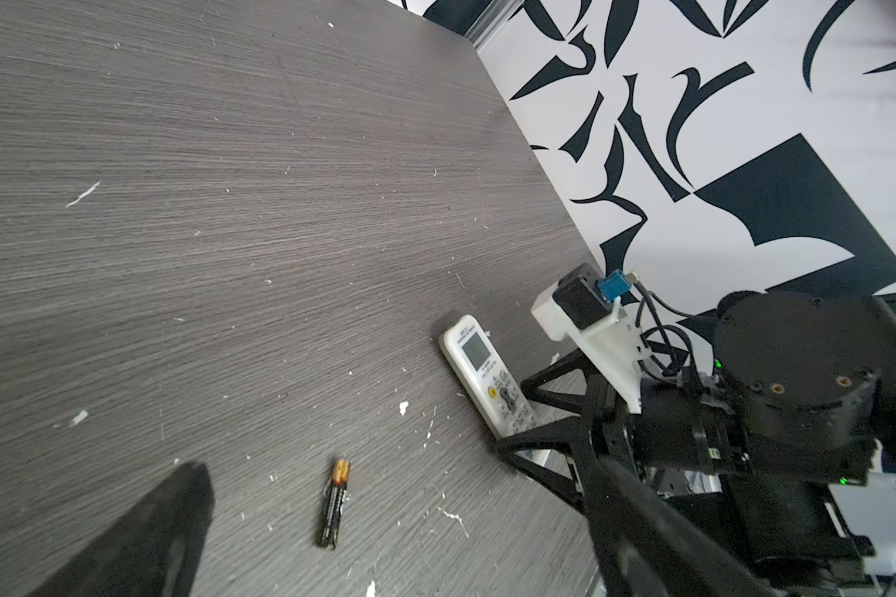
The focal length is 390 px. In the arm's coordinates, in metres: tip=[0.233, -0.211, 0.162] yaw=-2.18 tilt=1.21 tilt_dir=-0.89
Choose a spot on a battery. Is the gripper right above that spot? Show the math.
Battery: pixel (339, 484)
Spot straight below the gripper: (206, 539)
Error right in the image ~ 0.067 m
Error up in the image ~ 0.028 m
Image right, in the arm's axes = (cos(yaw), sin(yaw)) = (cos(-2.18), sin(-2.18)) = (-0.572, -0.820)
Image up, in the arm's axes = (-sin(yaw), cos(yaw)) = (0.820, -0.572)
Move = error right * image right + error up * image up = 0.067 * (-0.572, -0.820) + 0.028 * (0.820, -0.572) = (-0.015, -0.071) m
Goal = tip + move = (0.233, -0.211) + (-0.015, -0.071) = (0.218, -0.282) m
Length of the move = sqrt((-0.015)**2 + (-0.071)**2) = 0.073 m
Lined up (within 0.02 m)? 0.073 >= 0.02, so no
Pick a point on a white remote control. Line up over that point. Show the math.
White remote control: pixel (471, 354)
Spot straight below the gripper: (206, 539)
Error right in the image ~ 0.176 m
Error up in the image ~ 0.128 m
Image right, in the arm's axes = (cos(yaw), sin(yaw)) = (cos(-2.18), sin(-2.18)) = (-0.572, -0.820)
Image up, in the arm's axes = (-sin(yaw), cos(yaw)) = (0.820, -0.572)
Move = error right * image right + error up * image up = 0.176 * (-0.572, -0.820) + 0.128 * (0.820, -0.572) = (0.004, -0.218) m
Goal = tip + move = (0.233, -0.211) + (0.004, -0.218) = (0.237, -0.429) m
Length of the move = sqrt(0.004**2 + (-0.218)**2) = 0.218 m
Already lined up (within 0.02 m)? 0.218 >= 0.02, so no
